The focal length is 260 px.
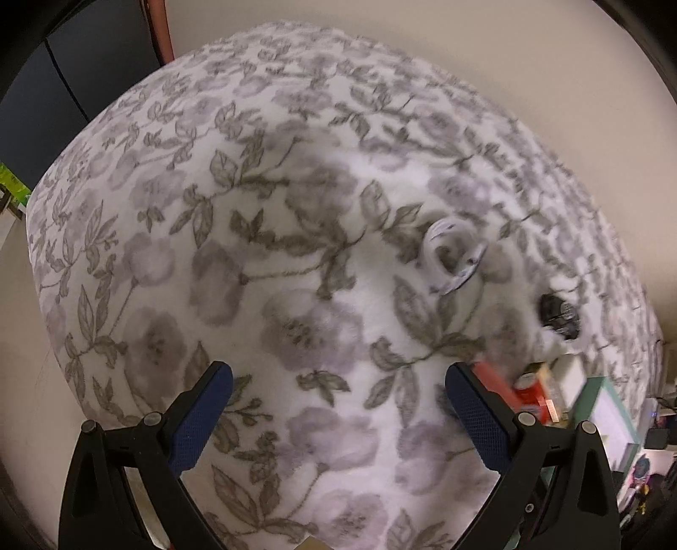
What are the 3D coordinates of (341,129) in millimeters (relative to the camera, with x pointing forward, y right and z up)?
(233, 4, 168)

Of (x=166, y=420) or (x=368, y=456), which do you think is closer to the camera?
(x=166, y=420)

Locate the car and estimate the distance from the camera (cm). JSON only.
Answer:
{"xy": [558, 315], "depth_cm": 17.5}

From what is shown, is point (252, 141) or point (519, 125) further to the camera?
point (519, 125)

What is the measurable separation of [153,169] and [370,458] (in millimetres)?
334

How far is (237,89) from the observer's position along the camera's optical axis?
24.7cm

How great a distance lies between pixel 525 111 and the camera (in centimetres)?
27.3

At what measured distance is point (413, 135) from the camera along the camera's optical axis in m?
0.24

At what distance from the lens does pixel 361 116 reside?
0.24m

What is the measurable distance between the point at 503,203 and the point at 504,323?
5.16 inches

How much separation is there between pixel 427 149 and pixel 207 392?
28.4 cm

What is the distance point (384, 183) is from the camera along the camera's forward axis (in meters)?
0.21

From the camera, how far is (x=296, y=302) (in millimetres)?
181

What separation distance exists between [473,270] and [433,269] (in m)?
0.03

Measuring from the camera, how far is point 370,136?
234mm

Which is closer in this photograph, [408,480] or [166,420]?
[166,420]

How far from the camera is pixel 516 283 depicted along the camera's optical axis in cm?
20.3

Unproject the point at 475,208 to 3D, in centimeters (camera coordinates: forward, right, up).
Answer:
(22.0, 13.5, 8.0)
